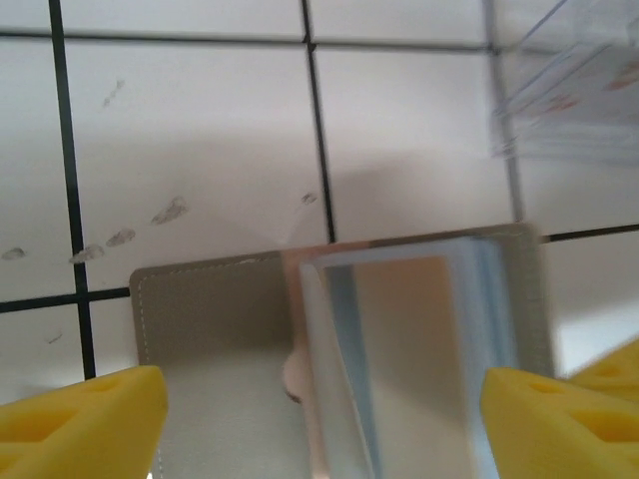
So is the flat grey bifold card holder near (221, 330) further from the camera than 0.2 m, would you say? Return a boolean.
False
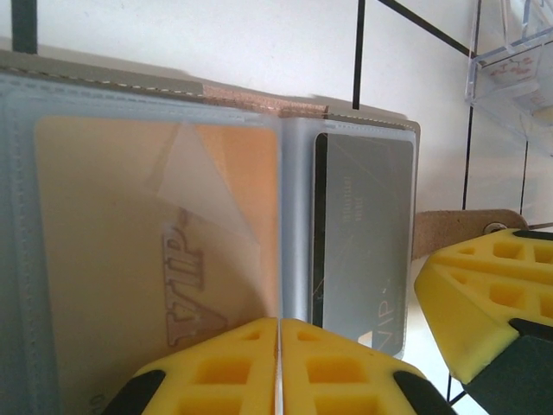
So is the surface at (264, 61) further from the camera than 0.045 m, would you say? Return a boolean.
True
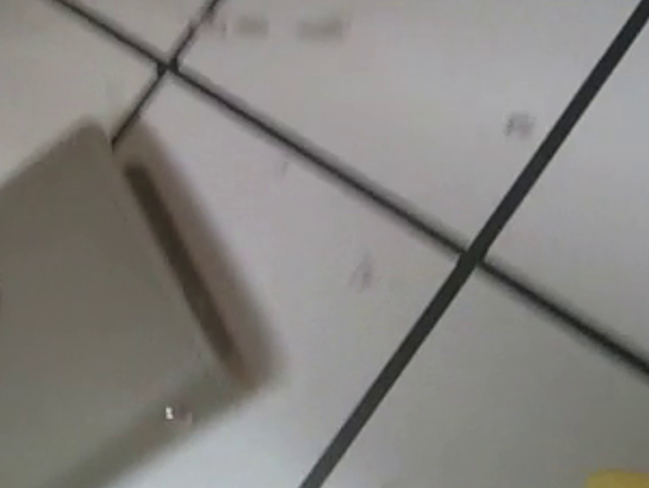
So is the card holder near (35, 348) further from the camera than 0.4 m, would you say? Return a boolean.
False
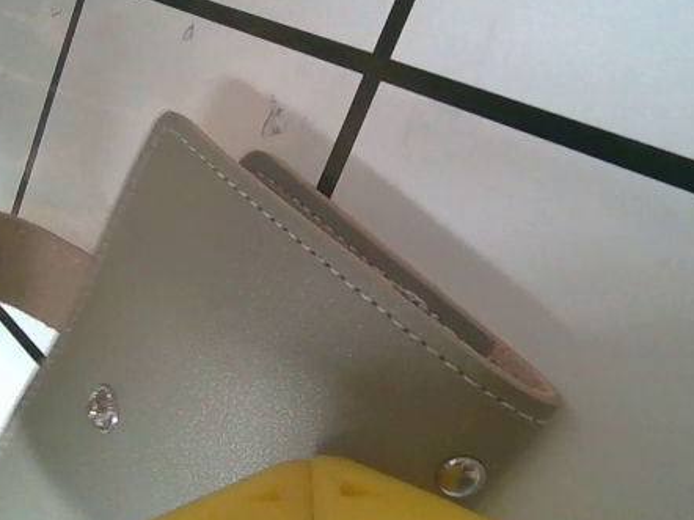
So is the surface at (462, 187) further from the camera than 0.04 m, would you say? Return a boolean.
True
